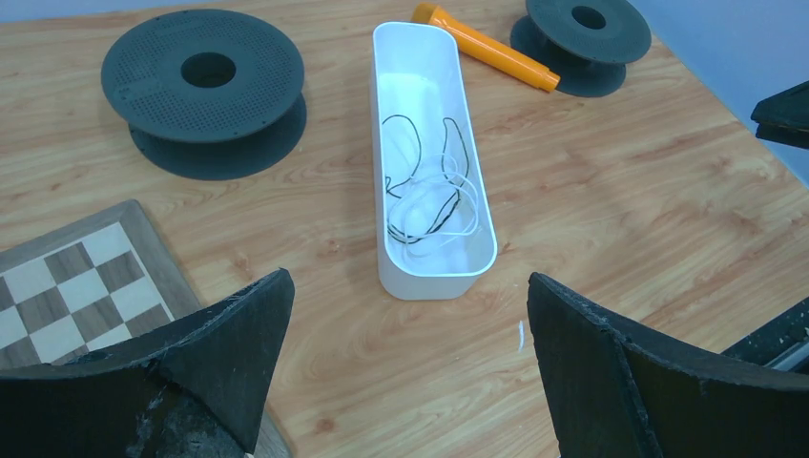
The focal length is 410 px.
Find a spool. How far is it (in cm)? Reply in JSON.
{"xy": [203, 69], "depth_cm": 44.9}
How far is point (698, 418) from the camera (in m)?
0.06
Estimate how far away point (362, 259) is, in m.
0.43
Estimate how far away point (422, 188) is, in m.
0.49
